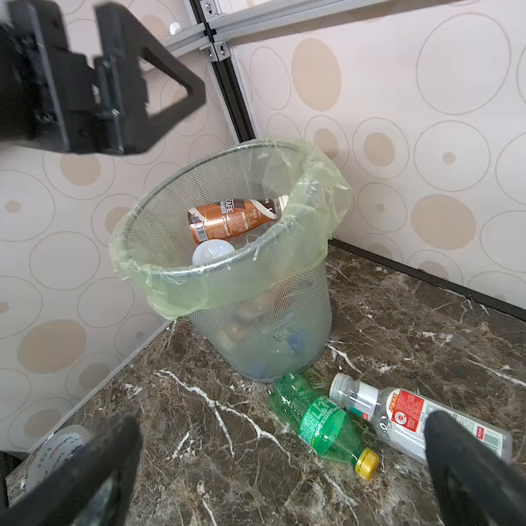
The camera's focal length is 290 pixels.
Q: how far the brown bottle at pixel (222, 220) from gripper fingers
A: 15.3 inches.
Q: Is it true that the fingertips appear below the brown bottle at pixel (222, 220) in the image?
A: Yes.
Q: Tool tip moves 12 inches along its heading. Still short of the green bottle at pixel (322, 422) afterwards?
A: No.
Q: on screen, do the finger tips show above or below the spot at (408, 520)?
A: Above.
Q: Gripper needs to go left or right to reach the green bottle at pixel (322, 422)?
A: Right.
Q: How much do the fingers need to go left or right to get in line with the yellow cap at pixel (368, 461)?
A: Right by 4.0 inches.
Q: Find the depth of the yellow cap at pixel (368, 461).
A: 13.5 inches.
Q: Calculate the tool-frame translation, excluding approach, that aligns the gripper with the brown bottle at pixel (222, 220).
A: Left by 3.7 inches / down by 2.5 inches.
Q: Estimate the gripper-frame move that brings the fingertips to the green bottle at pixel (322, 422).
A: Right by 2.0 inches / down by 9.7 inches / forward by 7.2 inches.
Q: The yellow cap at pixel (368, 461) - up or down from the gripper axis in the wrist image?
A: Down.
